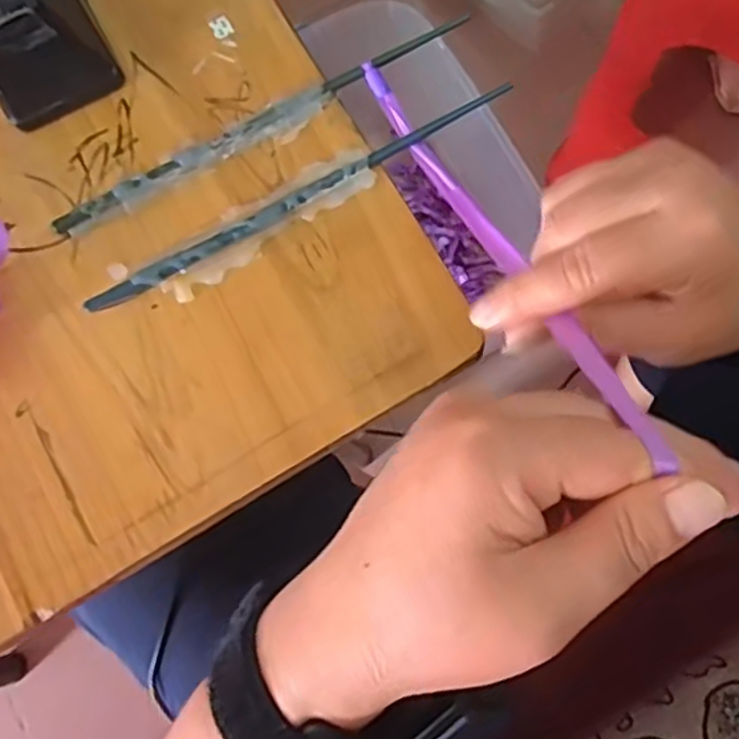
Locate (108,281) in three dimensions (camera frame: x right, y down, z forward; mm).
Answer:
(-126, -45, 393)

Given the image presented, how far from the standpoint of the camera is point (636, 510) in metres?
0.20

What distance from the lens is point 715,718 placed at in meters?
0.24

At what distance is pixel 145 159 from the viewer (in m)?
0.41

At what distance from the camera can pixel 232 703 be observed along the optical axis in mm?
240

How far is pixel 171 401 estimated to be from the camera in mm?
378

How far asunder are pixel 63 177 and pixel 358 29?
2.231 ft

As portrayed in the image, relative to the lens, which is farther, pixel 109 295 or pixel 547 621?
pixel 109 295

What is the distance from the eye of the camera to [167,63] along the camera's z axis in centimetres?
42.0

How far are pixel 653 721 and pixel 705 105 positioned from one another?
111.8cm

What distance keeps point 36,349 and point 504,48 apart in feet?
3.51

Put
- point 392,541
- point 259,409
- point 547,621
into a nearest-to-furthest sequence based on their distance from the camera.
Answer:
point 547,621 → point 392,541 → point 259,409

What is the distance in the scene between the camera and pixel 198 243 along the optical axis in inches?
15.12

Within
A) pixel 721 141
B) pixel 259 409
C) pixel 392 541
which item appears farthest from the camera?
pixel 721 141

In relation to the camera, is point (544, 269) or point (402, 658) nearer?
point (402, 658)

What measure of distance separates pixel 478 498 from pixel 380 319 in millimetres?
176

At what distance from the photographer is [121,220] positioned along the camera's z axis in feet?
1.31

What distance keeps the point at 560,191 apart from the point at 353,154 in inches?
5.58

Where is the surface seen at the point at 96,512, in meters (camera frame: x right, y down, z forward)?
(-0.121, 0.063, 0.373)

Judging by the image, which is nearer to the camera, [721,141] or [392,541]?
[392,541]

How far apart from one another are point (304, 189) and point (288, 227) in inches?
0.83

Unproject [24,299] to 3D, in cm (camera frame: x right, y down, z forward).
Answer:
(-16.6, -3.7, 40.0)

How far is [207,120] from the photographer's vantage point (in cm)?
40.8
